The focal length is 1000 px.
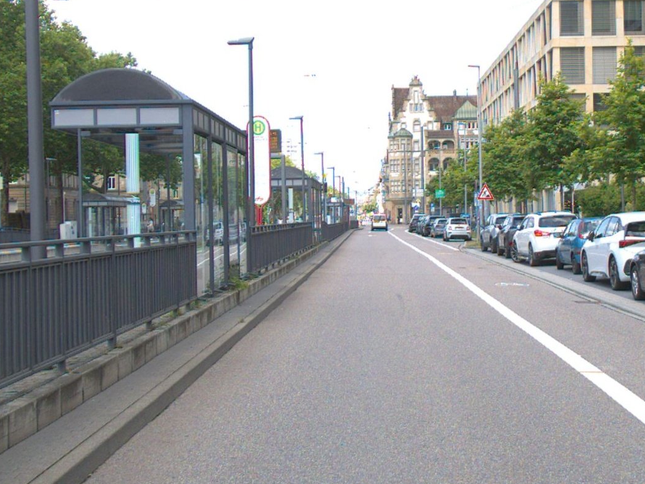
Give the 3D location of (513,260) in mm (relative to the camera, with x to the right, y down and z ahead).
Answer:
(6775, 611, 35015)

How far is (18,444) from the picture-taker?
6.21 metres

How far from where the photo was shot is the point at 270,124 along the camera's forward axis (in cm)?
2339

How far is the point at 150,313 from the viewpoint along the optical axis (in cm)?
1033

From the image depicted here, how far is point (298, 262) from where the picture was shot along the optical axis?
2801 centimetres

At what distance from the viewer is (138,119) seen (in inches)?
520

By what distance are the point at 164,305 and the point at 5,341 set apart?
4547mm

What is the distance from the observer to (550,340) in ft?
41.4

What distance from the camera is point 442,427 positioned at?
738 cm

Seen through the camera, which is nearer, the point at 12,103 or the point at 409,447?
the point at 409,447

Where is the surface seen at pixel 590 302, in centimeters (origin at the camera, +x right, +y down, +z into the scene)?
(501, 109, 1841)

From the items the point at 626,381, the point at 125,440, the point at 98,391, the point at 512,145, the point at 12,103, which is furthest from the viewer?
the point at 12,103

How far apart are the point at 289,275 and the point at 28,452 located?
58.8ft

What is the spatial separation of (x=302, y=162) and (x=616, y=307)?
20.3m

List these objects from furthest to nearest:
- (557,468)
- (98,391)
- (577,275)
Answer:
(577,275) → (98,391) → (557,468)

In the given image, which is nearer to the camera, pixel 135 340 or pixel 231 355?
pixel 135 340

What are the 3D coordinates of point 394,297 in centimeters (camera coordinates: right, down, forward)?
(139, 102, 1919)

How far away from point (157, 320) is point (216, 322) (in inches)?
119

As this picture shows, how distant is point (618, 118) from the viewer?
34.4m

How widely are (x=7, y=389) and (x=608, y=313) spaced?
12.0 meters

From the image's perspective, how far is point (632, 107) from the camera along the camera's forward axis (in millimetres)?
34840

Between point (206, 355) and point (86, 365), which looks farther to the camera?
point (206, 355)

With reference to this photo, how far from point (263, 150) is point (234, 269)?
7601 mm
